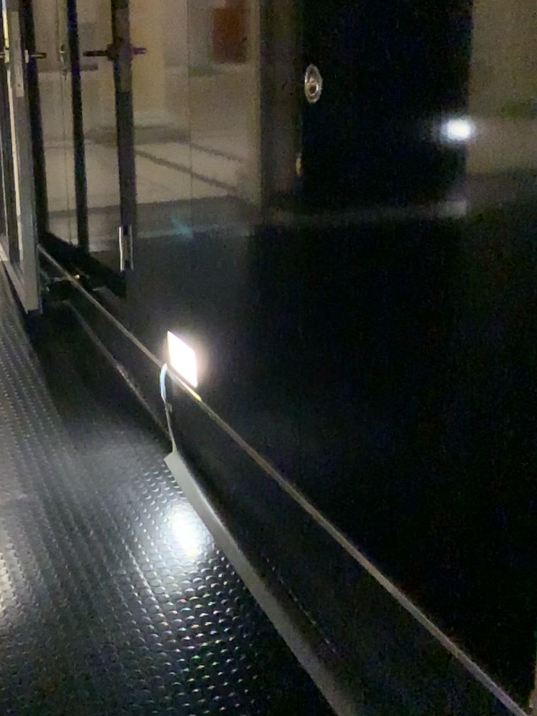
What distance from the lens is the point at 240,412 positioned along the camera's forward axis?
2951mm

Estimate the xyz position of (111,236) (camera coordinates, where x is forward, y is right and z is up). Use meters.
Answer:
(4.45, -0.67, 0.51)

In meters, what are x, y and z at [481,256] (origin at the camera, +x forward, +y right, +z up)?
(1.70, 0.33, 0.16)

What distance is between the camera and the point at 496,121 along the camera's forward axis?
163cm

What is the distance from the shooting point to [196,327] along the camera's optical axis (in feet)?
10.8

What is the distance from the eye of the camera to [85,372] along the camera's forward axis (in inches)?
157

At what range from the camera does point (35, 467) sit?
3237mm

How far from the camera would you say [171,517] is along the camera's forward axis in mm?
3005

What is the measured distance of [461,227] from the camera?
1730 mm

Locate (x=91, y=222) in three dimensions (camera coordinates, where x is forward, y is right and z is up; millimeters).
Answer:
(4523, -764, 584)

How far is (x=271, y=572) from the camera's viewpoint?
2.74 metres

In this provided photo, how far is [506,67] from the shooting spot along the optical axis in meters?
1.59
